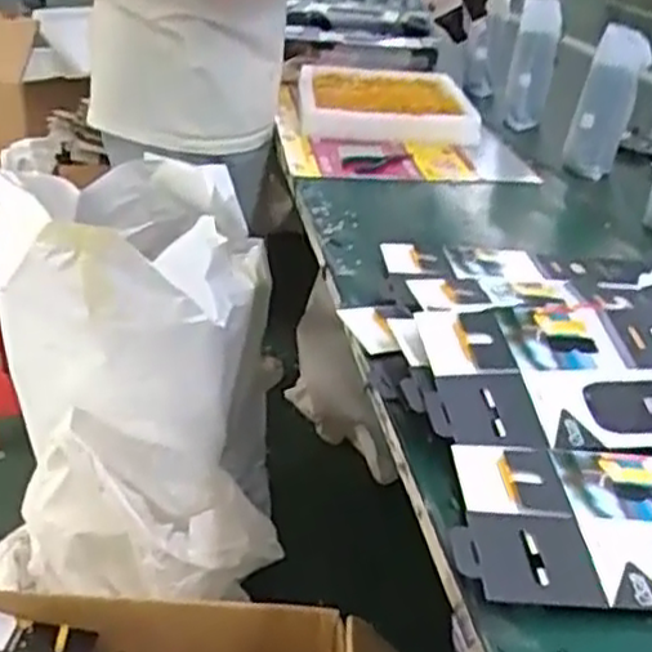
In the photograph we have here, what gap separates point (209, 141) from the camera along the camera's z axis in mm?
1459

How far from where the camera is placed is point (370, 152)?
4.441 ft

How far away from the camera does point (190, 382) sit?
4.061 ft

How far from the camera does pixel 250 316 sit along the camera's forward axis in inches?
50.06

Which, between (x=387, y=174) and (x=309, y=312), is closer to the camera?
(x=387, y=174)

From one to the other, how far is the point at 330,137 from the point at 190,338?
429 millimetres

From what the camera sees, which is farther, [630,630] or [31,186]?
[31,186]

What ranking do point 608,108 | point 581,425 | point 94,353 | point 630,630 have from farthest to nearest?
point 608,108
point 94,353
point 581,425
point 630,630

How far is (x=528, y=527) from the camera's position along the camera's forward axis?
1.818 feet

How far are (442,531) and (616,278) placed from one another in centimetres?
51.0

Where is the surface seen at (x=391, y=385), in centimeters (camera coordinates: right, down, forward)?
(5.3, 4.9, 70.7)

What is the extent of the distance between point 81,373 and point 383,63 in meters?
0.98

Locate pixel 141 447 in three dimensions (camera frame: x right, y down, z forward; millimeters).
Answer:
(-265, 174, 1219)

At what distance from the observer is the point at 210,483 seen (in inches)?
50.97

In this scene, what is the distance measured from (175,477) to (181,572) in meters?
0.19

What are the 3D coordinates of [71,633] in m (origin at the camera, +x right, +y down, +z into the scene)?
(-0.274, 0.330, 0.909)

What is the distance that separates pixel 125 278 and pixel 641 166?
0.87 m

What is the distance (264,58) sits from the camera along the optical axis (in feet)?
4.76

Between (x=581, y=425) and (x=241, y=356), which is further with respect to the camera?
(x=241, y=356)

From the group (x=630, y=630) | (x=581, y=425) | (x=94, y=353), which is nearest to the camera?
(x=630, y=630)

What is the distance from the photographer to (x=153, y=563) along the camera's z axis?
43.35 inches

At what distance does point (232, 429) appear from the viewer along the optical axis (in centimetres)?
130.7

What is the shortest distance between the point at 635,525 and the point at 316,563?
139.0cm
